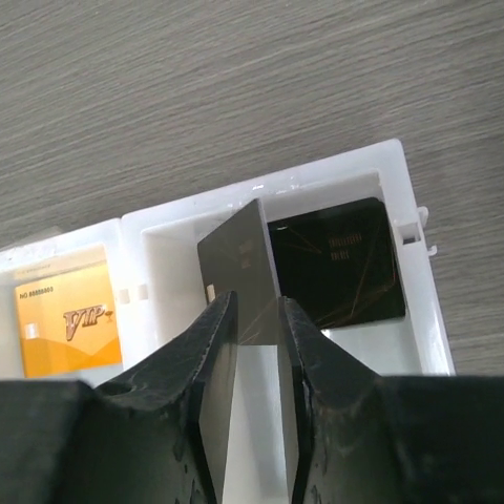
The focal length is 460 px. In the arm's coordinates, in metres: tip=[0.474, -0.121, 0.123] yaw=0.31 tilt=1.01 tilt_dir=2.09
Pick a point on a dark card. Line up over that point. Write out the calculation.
Dark card: at (332, 242)
Going straight down, the gripper lands at: (317, 302)
Error right in the image ≈ 0.016 m
Error up in the image ≈ 0.028 m
Image right, in the arm's axes = (cos(yaw), sin(yaw)) = (cos(0.31), sin(0.31)) = (0.952, 0.305)
Image up, in the arm's axes = (-sin(yaw), cos(yaw)) = (-0.305, 0.952)
Move = error right * image right + error up * image up = 0.016 * (0.952, 0.305) + 0.028 * (-0.305, 0.952) = (0.007, 0.032) m
Target = tip + move = (0.474, -0.121) + (0.007, 0.032) = (0.481, -0.089) m
Distance to move = sqrt(0.007^2 + 0.032^2) = 0.033 m
Lined up already (within 0.02 m)? 0.033 >= 0.02, so no
